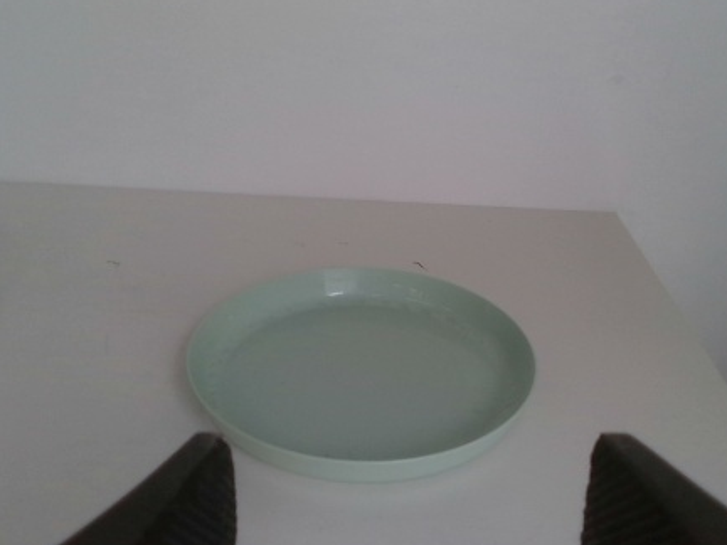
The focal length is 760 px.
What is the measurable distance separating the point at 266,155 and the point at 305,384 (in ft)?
0.922

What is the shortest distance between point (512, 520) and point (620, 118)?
39.3 centimetres

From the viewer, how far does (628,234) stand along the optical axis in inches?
24.18

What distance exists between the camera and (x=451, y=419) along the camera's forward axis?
15.33 inches

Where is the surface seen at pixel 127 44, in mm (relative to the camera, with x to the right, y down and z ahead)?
(-183, -177, 599)

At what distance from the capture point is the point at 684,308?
702 millimetres

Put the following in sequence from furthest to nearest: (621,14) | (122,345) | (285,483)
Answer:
1. (621,14)
2. (122,345)
3. (285,483)

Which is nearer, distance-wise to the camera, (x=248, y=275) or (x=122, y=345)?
(x=122, y=345)

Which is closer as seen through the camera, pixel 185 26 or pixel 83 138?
pixel 185 26

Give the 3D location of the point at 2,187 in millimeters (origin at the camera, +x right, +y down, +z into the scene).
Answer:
(-299, -70, 639)

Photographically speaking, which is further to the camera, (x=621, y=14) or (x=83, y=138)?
(x=83, y=138)

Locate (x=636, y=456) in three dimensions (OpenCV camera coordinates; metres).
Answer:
(0.038, 0.025, 0.104)

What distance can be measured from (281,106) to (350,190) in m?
0.091

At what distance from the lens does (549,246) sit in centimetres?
58.9

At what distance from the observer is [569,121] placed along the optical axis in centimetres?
61.8

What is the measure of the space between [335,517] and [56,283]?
0.898ft

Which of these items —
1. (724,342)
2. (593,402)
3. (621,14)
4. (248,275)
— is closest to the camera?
(593,402)

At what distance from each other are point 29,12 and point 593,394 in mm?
495

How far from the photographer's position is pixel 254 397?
0.399 meters

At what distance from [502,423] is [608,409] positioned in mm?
70

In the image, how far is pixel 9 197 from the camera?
2.042 feet

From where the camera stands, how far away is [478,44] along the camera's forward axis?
1.932 ft

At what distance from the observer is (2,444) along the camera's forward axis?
364mm
